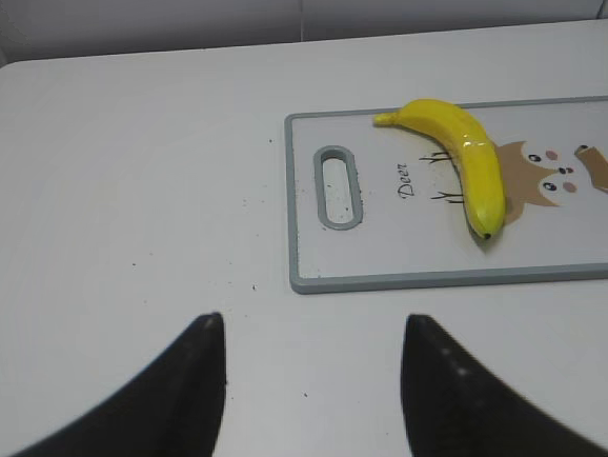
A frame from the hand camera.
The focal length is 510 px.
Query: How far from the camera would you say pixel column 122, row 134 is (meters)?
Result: 0.55 m
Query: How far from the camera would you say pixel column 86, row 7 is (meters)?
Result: 0.65 m
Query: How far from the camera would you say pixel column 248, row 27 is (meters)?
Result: 0.67 m
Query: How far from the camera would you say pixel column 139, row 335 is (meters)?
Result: 0.39 m
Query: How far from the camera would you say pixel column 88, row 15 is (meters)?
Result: 0.66 m
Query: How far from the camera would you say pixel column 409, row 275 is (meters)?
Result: 0.41 m
